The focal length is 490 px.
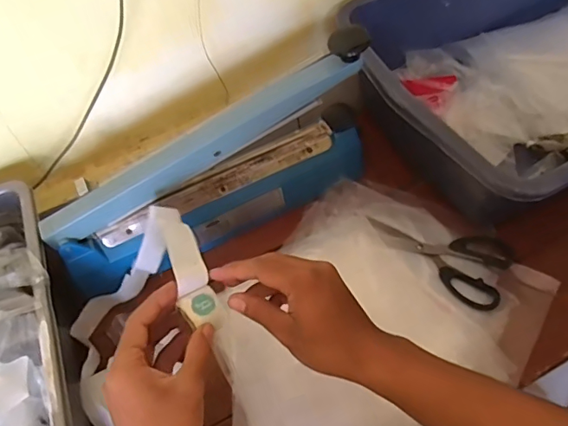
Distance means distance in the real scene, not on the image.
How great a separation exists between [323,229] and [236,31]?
10.93 inches

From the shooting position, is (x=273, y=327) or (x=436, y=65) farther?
(x=436, y=65)

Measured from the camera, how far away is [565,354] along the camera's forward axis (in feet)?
1.75

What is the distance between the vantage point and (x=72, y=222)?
0.54 m

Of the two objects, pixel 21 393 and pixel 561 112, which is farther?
pixel 561 112

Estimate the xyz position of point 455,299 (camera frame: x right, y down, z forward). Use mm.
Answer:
(198, 99, 568)

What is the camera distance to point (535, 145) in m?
0.66

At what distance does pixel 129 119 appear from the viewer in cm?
65.4

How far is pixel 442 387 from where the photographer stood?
1.254ft

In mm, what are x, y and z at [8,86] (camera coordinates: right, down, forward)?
(-333, -153, 593)

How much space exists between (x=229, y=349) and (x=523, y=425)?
30.9cm

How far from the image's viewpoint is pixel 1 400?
0.40 m

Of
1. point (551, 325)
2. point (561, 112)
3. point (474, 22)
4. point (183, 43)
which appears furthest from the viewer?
point (474, 22)

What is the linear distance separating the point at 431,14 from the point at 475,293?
1.370 ft

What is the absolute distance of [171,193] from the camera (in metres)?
0.59

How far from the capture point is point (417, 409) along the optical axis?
0.39 meters

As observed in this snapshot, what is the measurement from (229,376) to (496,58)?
60.9 cm

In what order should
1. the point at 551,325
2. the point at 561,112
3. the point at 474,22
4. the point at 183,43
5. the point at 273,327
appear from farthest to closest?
1. the point at 474,22
2. the point at 561,112
3. the point at 183,43
4. the point at 551,325
5. the point at 273,327

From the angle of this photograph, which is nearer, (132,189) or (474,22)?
(132,189)

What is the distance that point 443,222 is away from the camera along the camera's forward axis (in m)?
0.62

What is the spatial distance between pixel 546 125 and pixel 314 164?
34.2cm

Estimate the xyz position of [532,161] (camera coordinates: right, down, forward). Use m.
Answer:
(0.329, -0.068, 0.650)

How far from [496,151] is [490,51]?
19.2 centimetres
